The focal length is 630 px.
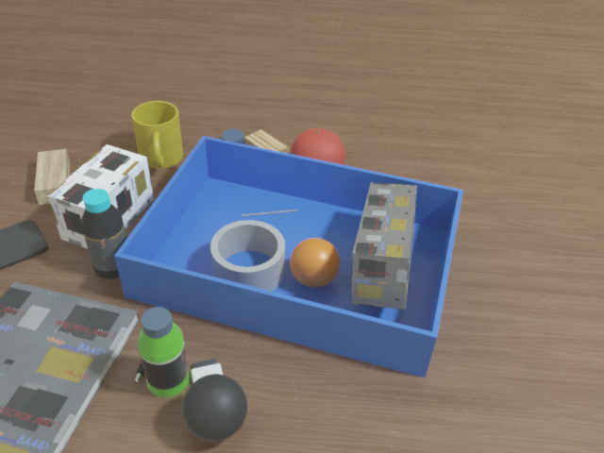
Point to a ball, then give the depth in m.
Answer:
(214, 408), 0.612 m

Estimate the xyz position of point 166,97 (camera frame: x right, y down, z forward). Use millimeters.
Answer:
(-245, -233, 1137)

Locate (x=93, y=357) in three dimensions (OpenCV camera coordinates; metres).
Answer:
(-0.233, 0.146, 0.705)

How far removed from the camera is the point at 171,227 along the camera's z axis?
2.857 feet

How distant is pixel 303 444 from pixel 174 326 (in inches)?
7.17

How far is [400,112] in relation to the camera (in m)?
1.13

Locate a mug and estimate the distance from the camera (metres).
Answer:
[158, 136], 0.930 metres

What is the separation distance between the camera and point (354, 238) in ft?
2.88

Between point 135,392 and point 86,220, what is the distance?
214mm

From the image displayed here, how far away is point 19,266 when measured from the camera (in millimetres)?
823

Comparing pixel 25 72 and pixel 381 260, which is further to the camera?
pixel 25 72

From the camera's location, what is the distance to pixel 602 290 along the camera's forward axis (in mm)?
826

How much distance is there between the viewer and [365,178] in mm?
880

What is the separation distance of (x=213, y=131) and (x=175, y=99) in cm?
12.6

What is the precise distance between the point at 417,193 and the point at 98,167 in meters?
0.44

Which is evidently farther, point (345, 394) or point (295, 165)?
point (295, 165)

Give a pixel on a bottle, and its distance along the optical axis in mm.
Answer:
(162, 353), 638 mm

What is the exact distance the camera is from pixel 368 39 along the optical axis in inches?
52.48

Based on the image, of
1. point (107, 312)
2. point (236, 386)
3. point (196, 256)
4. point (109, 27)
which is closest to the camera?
point (236, 386)

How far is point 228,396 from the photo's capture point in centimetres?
62.1

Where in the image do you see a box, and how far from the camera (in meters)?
[384,246], 0.713 meters
